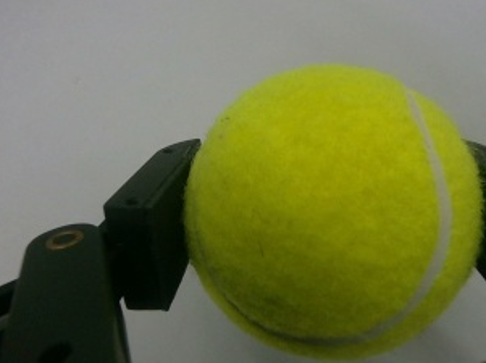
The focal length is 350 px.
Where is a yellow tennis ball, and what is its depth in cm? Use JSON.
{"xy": [333, 199], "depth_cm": 6.6}
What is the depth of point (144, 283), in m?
0.075
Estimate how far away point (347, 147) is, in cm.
6.7
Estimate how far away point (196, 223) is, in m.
0.078
